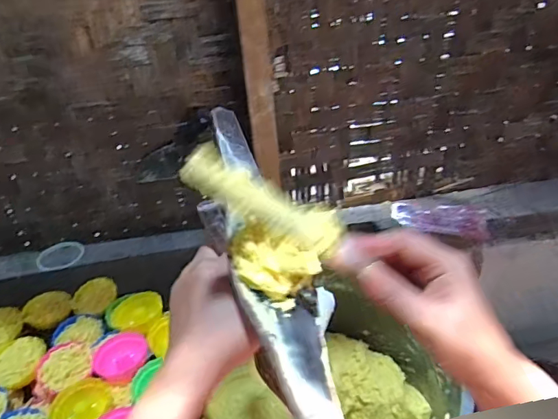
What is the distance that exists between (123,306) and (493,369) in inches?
18.45

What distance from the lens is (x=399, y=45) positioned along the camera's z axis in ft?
2.703

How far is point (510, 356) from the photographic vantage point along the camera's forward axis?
31.2 cm

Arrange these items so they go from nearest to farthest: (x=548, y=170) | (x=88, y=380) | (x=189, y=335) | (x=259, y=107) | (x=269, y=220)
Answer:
(x=269, y=220) → (x=189, y=335) → (x=88, y=380) → (x=259, y=107) → (x=548, y=170)

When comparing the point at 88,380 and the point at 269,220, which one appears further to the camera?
the point at 88,380

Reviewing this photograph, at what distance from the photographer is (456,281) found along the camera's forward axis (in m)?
0.309

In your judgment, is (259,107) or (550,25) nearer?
(259,107)

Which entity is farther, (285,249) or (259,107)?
(259,107)

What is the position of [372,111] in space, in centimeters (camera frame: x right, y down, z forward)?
(18.4, -19.3, 91.0)

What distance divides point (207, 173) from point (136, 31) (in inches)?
22.37

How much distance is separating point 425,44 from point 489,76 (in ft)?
0.528

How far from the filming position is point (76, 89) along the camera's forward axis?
0.772m

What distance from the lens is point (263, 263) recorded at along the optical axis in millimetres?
281

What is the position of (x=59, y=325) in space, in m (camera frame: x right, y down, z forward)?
(-0.286, 0.151, 0.601)

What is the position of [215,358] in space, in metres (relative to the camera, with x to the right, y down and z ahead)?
(-0.042, 0.098, 0.302)

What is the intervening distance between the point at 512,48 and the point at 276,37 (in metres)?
0.446

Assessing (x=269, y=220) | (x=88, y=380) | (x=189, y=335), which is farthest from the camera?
(x=88, y=380)

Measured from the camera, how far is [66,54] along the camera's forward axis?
73.5 cm

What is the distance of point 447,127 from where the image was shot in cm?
96.4

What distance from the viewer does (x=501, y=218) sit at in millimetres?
1003

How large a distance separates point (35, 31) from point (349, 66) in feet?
1.705

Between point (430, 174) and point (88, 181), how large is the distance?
28.08 inches

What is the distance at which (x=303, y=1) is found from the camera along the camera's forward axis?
2.475 feet
